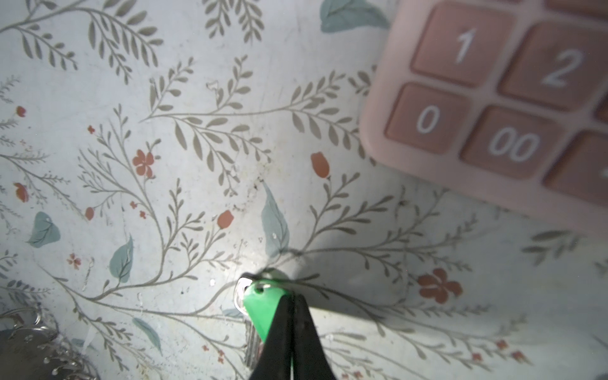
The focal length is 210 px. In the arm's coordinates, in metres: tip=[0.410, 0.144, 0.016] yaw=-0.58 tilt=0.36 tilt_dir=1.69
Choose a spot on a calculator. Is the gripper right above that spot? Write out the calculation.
Calculator: at (484, 115)
Spot straight below the gripper: (293, 297)
Offset right in the picture ≈ 0.056 m
Offset up in the picture ≈ 0.074 m
Picture right, in the arm's axes = (cos(yaw), sin(yaw)) = (cos(-0.58), sin(-0.58)) = (0.836, -0.548)
Picture up, in the arm's axes = (-sin(yaw), cos(yaw)) = (0.548, 0.836)
Move = offset right × picture right + offset up × picture up = 0.056 × (0.836, -0.548) + 0.074 × (0.548, 0.836) = (0.087, 0.031) m
Target = tip + move = (0.410, 0.144) + (0.087, 0.031) = (0.497, 0.175) m
Length of the move = √(0.087² + 0.031²) = 0.092 m
Lined up (within 0.02 m)? 0.092 ≥ 0.02, so no
